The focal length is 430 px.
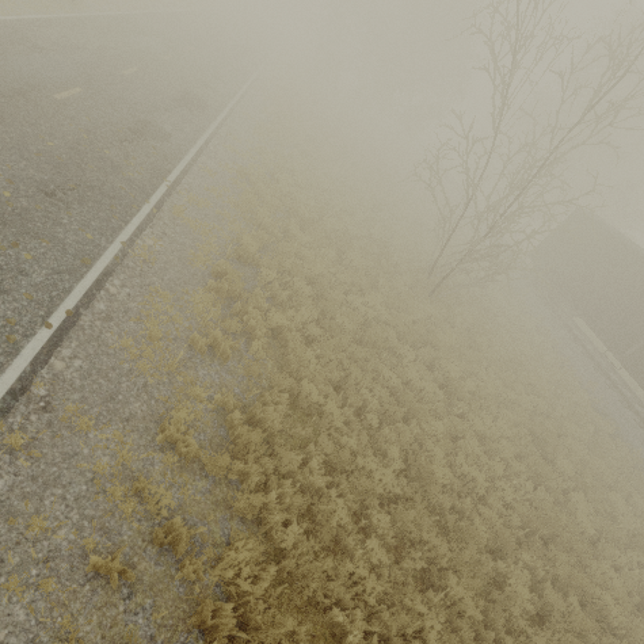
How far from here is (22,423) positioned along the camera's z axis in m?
5.31

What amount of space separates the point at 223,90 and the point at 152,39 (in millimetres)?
4194

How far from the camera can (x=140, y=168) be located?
1103 cm

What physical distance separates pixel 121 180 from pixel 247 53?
29312 millimetres

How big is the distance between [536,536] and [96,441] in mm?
9262

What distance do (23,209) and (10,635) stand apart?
6.63 meters

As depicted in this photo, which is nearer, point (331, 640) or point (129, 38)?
point (331, 640)

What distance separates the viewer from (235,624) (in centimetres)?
491

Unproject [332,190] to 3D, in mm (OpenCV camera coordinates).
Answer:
(427, -6075, 19612)

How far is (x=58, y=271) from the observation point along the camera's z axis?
23.2ft

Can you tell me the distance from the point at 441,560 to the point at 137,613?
16.3ft

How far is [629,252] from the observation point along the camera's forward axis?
21700mm

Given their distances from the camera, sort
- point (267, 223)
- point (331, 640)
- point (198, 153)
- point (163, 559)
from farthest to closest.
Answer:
point (198, 153) > point (267, 223) > point (331, 640) > point (163, 559)

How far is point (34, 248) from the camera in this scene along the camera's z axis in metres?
7.06

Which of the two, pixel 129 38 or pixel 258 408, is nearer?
pixel 258 408

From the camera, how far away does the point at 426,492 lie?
891cm

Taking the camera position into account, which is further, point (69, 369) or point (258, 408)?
point (258, 408)

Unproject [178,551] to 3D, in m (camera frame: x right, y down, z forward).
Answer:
(-1.75, 2.73, 5.25)

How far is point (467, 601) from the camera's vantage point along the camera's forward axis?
716 cm

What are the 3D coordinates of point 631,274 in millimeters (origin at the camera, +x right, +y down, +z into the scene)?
(14146, -2297, 21187)

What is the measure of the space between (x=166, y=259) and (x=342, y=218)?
31.2 ft

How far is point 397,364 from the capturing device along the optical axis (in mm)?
12411

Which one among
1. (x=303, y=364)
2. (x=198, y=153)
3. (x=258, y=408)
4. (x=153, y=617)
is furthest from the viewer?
(x=198, y=153)
